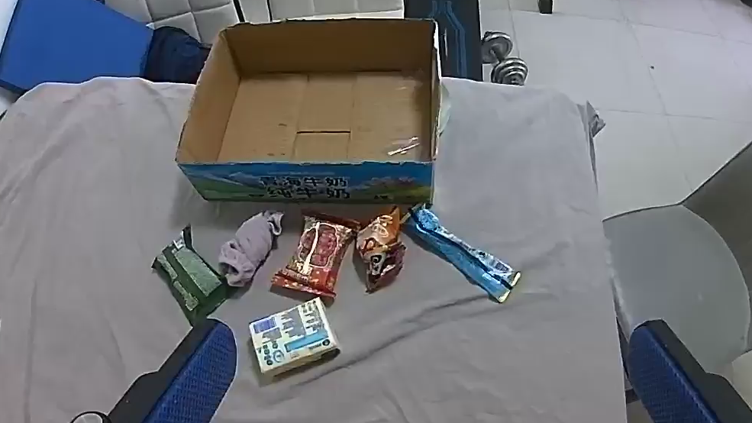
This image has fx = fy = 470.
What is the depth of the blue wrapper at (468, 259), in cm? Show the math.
Actual size ~ 13.7 cm
Edges: (409, 217), (512, 291)
Size in pixels = sqrt((512 - 409)**2 + (291 - 217)**2) = 127 px
Depth = focal length * actual size / size in pixels = 470 * 13.7 / 127 = 50.7 cm
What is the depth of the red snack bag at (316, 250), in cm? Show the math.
Actual size ~ 8.7 cm
Edges: (301, 293), (328, 219)
Size in pixels = sqrt((328 - 301)**2 + (293 - 219)**2) = 79 px
Depth = focal length * actual size / size in pixels = 470 * 8.7 / 79 = 51.8 cm
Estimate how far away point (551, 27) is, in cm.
165.7
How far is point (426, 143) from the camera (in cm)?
57.7
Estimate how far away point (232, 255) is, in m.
0.460
